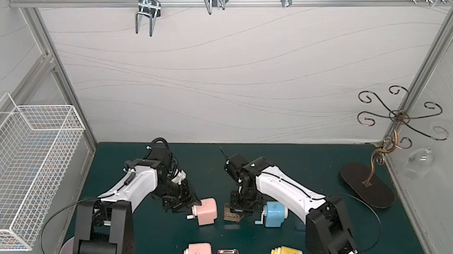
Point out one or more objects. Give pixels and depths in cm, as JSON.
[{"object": "metal hook", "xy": [149, 6], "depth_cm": 79.8}, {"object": "black metal hook stand", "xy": [373, 189], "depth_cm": 107.7}, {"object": "clear glass cup", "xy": [418, 162], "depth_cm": 89.5}]
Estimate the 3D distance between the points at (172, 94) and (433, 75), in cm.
86.6
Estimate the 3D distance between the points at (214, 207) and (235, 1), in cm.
58.9
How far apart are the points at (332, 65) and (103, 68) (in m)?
0.751
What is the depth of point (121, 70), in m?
1.014
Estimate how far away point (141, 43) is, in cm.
94.5
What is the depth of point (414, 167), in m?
0.925
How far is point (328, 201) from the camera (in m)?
0.651
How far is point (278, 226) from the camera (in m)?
0.992
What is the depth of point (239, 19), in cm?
88.6
